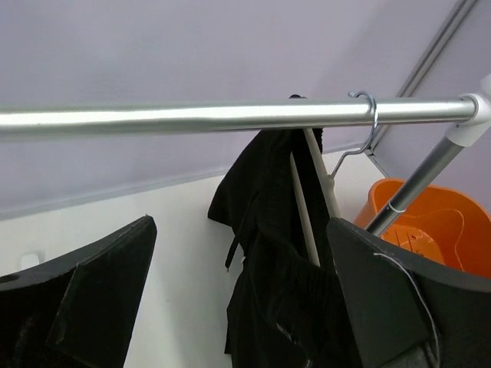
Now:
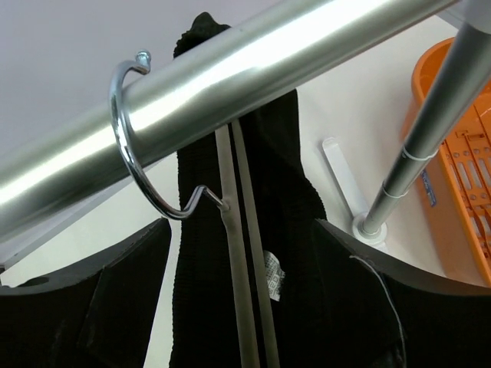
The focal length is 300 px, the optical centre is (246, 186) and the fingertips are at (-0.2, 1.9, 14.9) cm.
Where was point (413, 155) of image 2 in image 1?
[394, 207]
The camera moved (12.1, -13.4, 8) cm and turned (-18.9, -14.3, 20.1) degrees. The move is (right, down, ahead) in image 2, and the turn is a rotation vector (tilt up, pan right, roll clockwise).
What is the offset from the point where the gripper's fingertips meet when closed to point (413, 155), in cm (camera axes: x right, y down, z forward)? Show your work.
Same point in image 1: (394, 207)
Lens distortion: small
Corrected for the turn = (394, 207) rotated by (18.9, 14.3, -20.1) degrees = (495, 19)
Shift in y = 19 - 155 = -136 px
Pixels from centre = 19 - 186 = -167 px
Depth = (focal length * move down - pixels from centre * move ahead) / shift = (300 * (-13.4) - (-167) * 8) / (-136) = (-4020 - (-1336)) / (-136) = -2684 / (-136) = 19.7 cm
Right of the camera = (x - centre x) * depth / focal length = (413 - 246) * 19.7 / 300 = 11.0 cm
Down from the camera = (y - centre y) * depth / focal length = (155 - 186) * 19.7 / 300 = -2.0 cm
Offset = (right, down, depth) - fingertips = (11.0, -2.0, 19.7) - (-0.2, 1.9, 14.9) = (11.2, -3.9, 4.8) cm
Would the fingertips close on that exact spot? no
